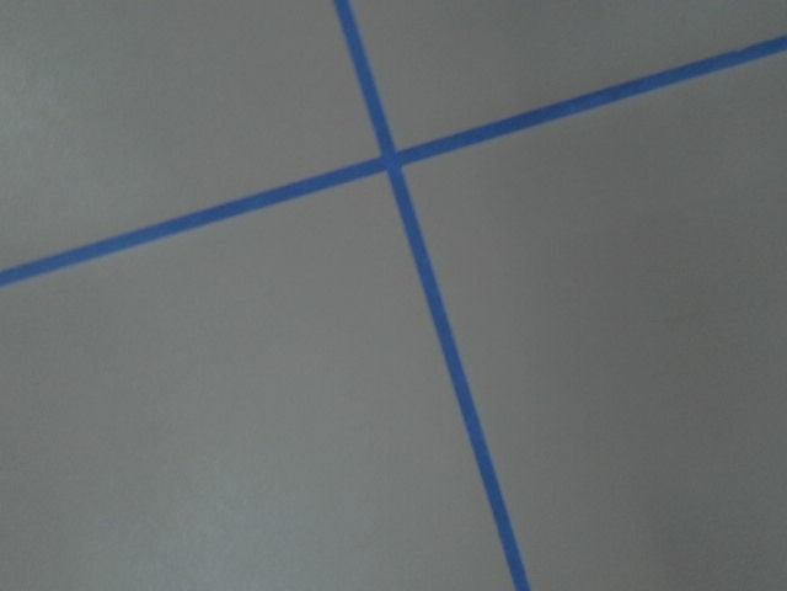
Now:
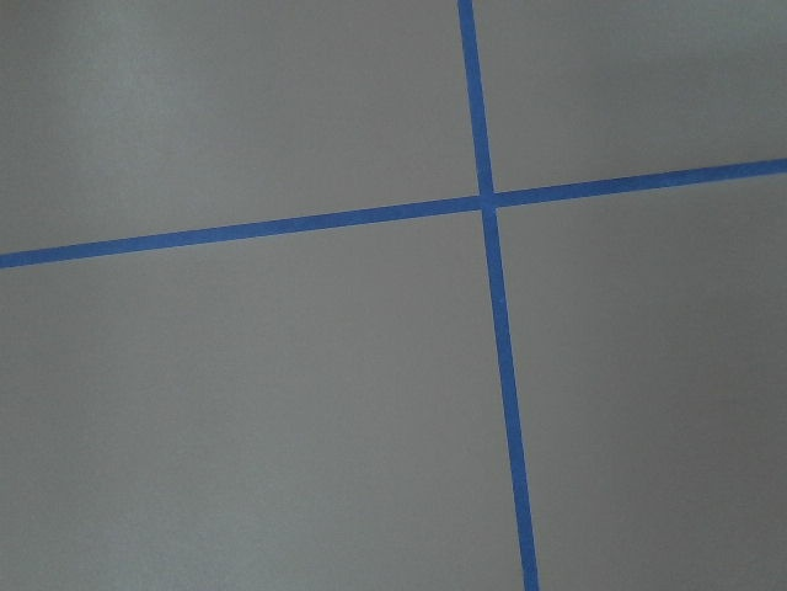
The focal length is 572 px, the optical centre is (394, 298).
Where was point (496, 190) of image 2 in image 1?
[398, 147]
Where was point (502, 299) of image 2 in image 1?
[424, 261]
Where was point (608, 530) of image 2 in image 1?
[570, 473]
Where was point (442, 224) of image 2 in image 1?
[348, 194]
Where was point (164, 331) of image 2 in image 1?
[74, 360]
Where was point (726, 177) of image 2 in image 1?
[631, 94]
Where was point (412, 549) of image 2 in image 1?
[379, 531]
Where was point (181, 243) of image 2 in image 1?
[72, 262]
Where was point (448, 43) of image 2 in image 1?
out of view
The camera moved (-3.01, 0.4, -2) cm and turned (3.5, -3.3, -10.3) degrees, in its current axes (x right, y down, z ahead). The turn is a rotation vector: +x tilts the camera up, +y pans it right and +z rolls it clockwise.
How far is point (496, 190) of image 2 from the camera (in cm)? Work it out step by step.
Match in image 1: (398, 147)
Lens distortion: small
With the camera's turn undone = (398, 147) rotated by (-3.5, 3.3, 10.3) degrees = (454, 189)
Shift in x = 454 − 496 = -42 px
Pixels from centre = 454 − 394 = 60 px
Depth = (focal length × move right − pixels from centre × move ahead) ÷ shift = (572 × (-3.01) − 60 × (-2)) ÷ (-42) = (-1721.72 − (-120)) ÷ (-42) = -1601.72 ÷ (-42) = 38.1 cm
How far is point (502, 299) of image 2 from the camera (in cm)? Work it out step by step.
Match in image 1: (424, 261)
Lens distortion: small
With the camera's turn undone = (424, 261) rotated by (-3.5, 3.3, 10.3) degrees = (460, 305)
Shift in x = 460 − 502 = -42 px
Pixels from centre = 460 − 394 = 66 px
Depth = (focal length × move right − pixels from centre × move ahead) ÷ shift = (572 × (-3.01) − 66 × (-2)) ÷ (-42) = (-1721.72 − (-132)) ÷ (-42) = -1589.72 ÷ (-42) = 37.9 cm
